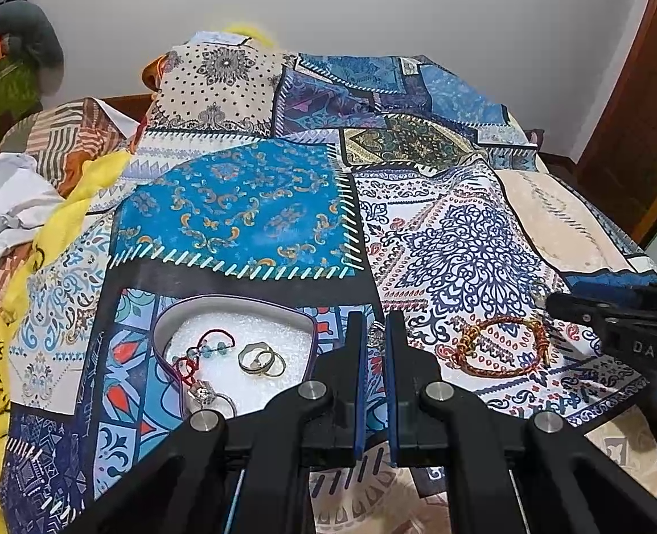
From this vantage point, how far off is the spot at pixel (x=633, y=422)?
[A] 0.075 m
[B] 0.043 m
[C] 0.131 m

C

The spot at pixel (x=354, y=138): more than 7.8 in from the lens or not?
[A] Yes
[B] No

A

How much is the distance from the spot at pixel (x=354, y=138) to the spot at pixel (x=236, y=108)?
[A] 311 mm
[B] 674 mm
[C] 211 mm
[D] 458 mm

C

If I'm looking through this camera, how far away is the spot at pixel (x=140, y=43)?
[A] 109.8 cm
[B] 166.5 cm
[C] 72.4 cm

A

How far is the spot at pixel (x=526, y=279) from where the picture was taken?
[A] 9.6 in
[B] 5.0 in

A

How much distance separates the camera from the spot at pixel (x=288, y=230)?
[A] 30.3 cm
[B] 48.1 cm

A

